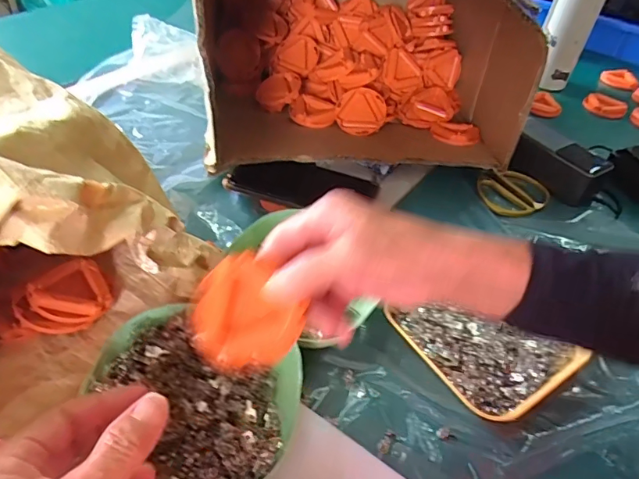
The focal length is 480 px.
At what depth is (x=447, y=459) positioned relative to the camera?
34.4 centimetres

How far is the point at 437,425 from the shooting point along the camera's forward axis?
1.188 ft

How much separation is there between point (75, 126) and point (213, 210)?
0.743 feet

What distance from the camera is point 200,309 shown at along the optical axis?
10.71 inches

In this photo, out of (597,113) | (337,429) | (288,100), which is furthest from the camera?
(597,113)

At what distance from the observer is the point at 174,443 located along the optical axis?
303mm

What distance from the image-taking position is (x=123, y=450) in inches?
8.05

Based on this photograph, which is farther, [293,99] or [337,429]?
[293,99]

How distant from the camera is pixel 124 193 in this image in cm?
28.7

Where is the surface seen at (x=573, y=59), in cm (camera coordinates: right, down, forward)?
(45.6, -32.2, 84.3)

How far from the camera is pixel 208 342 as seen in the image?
0.27 meters

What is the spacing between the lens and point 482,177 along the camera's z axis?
607 millimetres

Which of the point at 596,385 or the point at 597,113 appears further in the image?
the point at 597,113

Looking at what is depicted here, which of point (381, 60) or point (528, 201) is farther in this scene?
point (381, 60)

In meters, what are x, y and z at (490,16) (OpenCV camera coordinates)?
(0.246, -0.320, 0.676)

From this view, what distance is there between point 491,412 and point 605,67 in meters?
0.88

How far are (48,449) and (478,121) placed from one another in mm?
589

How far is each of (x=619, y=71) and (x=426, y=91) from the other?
0.53 metres

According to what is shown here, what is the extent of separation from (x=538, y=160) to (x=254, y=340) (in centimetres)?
49.6

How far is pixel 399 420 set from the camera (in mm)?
363

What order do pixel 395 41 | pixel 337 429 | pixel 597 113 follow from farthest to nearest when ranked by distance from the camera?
pixel 597 113 > pixel 395 41 > pixel 337 429

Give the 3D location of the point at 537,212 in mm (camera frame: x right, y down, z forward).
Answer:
(264, -33, 573)

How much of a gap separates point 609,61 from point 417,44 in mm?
512
